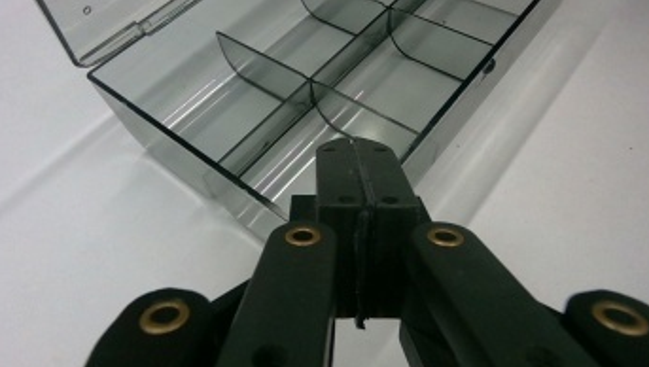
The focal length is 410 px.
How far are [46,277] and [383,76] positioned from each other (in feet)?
0.57

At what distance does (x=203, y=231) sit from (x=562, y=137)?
15.9 centimetres

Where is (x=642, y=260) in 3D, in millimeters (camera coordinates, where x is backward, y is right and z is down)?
(-146, 114, 27)

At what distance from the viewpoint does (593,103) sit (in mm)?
187

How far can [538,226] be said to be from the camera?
0.515 feet

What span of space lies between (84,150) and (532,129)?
210 millimetres

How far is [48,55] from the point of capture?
9.57 inches

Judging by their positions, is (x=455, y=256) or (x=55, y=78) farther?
(x=55, y=78)

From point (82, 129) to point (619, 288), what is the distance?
0.798ft

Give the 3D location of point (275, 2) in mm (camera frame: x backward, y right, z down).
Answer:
(-220, -26, -96)

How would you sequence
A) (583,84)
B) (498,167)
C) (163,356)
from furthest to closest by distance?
(583,84) > (498,167) > (163,356)

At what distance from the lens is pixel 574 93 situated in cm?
19.1

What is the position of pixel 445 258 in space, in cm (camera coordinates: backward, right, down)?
(-7.0, 2.1, 1.3)

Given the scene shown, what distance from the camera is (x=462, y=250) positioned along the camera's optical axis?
7.2 centimetres

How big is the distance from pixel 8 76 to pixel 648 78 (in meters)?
0.34

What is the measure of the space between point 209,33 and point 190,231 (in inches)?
3.73

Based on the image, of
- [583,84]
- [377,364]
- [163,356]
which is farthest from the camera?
[583,84]

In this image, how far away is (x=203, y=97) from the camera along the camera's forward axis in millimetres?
209

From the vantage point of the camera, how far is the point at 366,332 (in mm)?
141

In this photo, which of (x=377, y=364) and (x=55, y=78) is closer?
(x=377, y=364)

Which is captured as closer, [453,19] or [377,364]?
[377,364]

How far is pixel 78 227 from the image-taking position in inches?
6.89

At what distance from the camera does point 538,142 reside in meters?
0.18
